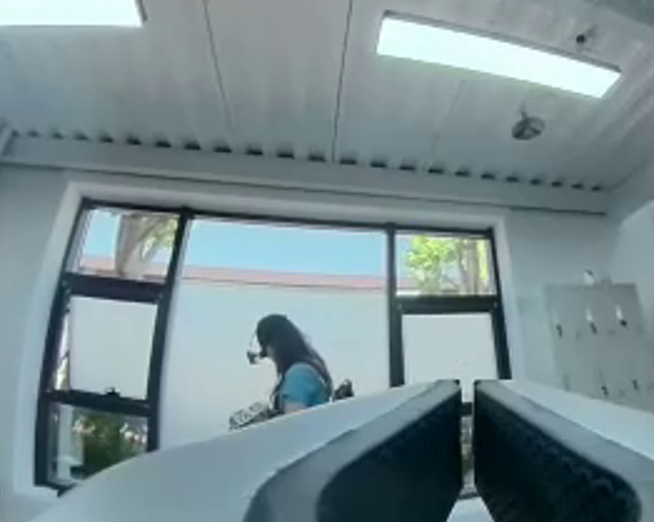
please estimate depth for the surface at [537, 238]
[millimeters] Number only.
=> 2868
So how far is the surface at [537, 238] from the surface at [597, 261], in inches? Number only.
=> 25.4
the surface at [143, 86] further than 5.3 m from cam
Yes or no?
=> No
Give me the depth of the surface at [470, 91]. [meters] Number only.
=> 1.988
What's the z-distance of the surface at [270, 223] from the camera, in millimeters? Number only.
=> 3234
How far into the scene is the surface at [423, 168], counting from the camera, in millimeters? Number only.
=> 2883
